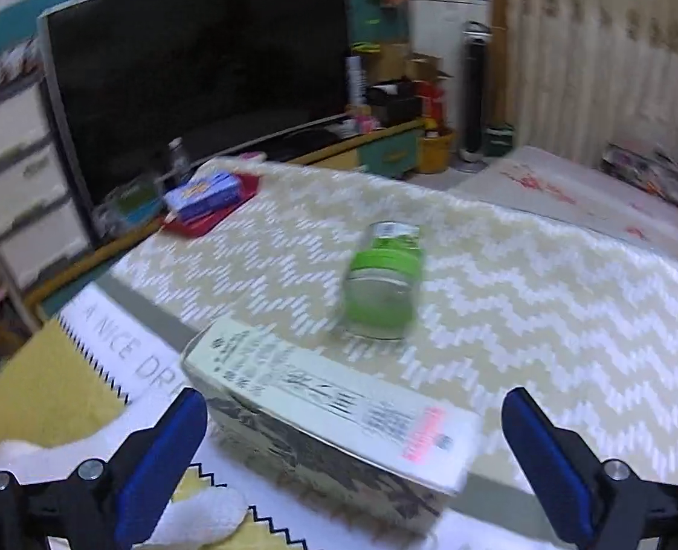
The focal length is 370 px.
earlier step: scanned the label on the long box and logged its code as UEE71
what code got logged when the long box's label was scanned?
the code logged for the long box was UEE71.
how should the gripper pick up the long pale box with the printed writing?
grip across its narrow width, without squashing it
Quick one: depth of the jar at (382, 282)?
21.6 centimeters
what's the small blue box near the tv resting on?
the blue box is resting on a flat red item.
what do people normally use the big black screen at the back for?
watching shows and videos
